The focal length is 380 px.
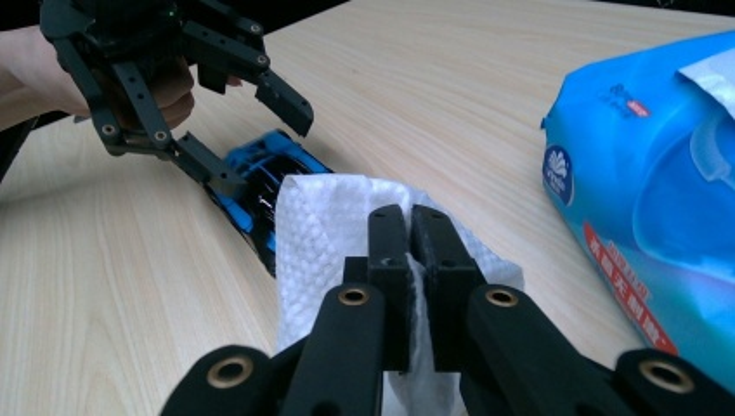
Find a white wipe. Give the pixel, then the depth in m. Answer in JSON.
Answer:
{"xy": [321, 234], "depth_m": 0.114}

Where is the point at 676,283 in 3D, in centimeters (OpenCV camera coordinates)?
(9.8, 2.4, 11.8)

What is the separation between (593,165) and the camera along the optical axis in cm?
16.0

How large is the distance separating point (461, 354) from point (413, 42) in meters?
0.406

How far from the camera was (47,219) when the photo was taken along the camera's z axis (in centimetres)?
29.9

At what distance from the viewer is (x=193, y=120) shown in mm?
380

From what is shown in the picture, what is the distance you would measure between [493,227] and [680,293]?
9.6 cm

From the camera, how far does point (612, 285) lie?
154 mm

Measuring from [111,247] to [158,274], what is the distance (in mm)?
57

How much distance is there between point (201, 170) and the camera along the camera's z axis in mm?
193

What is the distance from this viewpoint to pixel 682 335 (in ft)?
0.389

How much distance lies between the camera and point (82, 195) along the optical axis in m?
0.316

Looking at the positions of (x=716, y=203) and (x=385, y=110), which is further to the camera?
(x=385, y=110)

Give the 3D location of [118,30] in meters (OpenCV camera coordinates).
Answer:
(-0.125, -0.090, 0.189)

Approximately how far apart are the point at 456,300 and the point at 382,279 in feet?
0.051

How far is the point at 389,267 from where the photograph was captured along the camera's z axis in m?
0.075

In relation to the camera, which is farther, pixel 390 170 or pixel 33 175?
pixel 33 175

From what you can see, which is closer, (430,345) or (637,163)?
(430,345)
